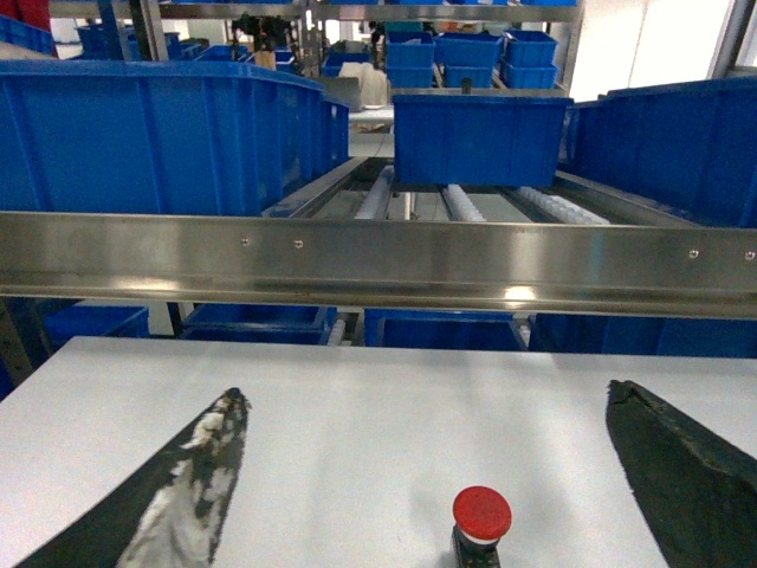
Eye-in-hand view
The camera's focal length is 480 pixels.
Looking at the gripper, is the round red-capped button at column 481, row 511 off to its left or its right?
Right
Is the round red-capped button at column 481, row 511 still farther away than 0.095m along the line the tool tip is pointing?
Yes
